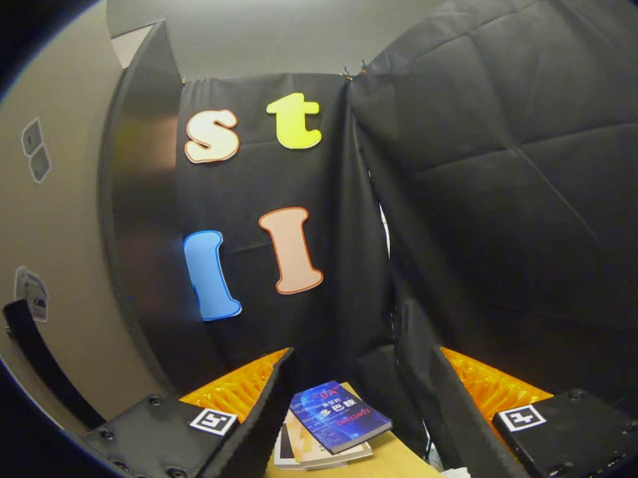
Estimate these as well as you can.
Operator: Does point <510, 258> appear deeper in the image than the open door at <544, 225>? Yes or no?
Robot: Yes
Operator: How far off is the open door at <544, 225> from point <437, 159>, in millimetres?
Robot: Somewhere around 319 mm.
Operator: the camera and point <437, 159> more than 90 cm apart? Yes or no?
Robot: No
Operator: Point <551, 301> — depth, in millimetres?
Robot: Around 345 mm.
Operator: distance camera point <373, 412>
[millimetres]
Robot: Estimated at 487 mm.
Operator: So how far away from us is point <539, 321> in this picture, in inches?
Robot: The depth is 14.8 in.
